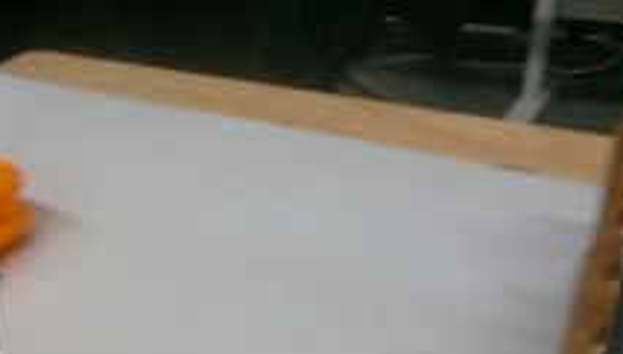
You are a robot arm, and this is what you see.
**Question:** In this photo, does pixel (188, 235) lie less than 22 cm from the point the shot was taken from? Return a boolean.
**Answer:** false

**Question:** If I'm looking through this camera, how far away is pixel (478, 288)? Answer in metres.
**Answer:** 0.325 m

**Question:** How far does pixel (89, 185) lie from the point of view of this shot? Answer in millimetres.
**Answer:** 426 mm

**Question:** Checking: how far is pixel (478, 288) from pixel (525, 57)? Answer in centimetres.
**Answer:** 186.5 cm

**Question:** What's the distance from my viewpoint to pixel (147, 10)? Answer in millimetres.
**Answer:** 1670 mm

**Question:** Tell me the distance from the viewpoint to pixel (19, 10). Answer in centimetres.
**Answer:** 145.9 cm

